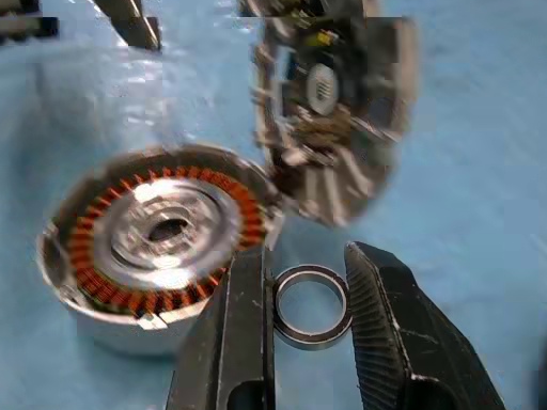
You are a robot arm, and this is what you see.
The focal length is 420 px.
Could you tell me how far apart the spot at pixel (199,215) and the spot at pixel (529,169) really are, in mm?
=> ~181mm
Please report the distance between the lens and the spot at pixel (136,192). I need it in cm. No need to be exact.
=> ~18cm
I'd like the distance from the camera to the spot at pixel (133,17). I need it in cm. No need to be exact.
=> ~16cm
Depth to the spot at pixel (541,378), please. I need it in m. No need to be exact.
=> ~0.15m
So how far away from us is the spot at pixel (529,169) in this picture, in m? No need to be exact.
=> ~0.23m
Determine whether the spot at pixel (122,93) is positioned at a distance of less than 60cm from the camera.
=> yes
